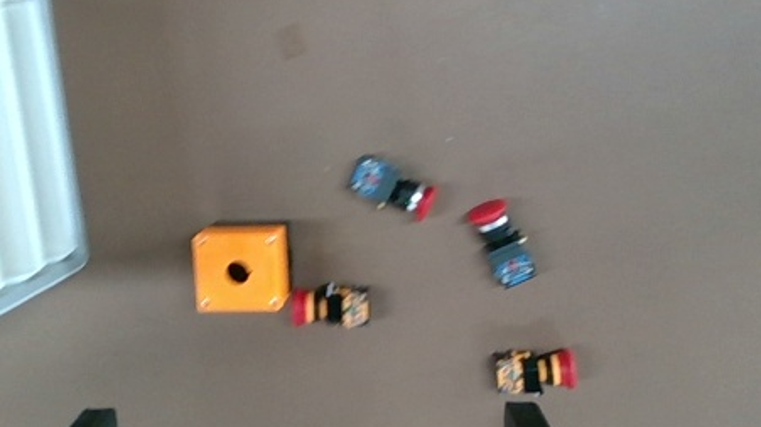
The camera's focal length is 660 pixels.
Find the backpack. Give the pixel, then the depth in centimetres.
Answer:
I don't see the backpack anywhere in the frame.
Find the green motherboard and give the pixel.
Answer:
This photo doesn't show any green motherboard.
